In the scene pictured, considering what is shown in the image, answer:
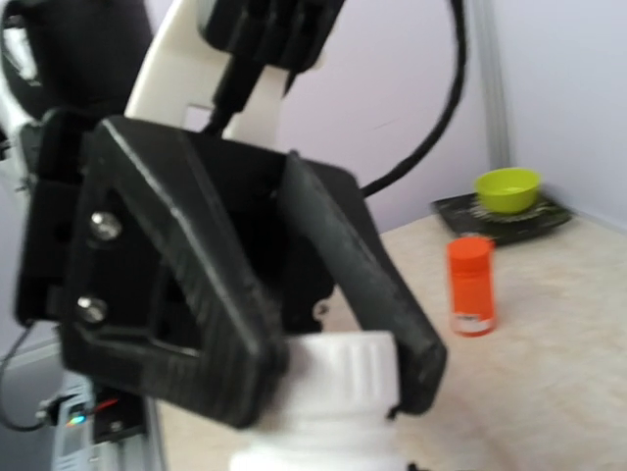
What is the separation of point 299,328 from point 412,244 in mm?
695

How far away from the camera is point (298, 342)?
80mm

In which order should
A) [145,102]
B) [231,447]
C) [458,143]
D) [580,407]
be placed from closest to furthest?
[145,102] < [580,407] < [231,447] < [458,143]

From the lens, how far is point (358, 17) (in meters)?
0.80

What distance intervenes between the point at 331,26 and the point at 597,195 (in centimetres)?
78.9

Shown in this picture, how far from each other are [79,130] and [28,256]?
37 millimetres

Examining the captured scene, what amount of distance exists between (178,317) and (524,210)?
775 mm

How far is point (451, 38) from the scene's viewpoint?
87.2 centimetres

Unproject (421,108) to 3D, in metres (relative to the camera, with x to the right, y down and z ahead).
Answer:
(0.209, -0.235, 0.896)

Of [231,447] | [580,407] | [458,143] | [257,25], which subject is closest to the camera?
[257,25]

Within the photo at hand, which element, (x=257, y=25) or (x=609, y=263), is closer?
(x=257, y=25)

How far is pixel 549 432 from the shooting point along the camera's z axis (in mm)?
415

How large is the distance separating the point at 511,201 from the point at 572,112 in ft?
0.60

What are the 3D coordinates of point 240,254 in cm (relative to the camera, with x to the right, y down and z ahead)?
(-1.2, 0.3, 9.0)

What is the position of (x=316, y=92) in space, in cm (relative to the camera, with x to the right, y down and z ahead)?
(1.4, -23.8, 81.3)

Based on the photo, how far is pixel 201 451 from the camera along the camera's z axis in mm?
493

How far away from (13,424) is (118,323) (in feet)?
2.06

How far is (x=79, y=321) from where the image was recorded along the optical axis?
0.372 ft

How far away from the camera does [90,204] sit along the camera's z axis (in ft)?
0.36

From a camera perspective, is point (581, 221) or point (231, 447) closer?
point (231, 447)

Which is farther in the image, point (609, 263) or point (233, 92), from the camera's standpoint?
point (609, 263)

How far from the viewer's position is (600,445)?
1.260 ft

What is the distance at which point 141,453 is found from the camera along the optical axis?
0.50 m
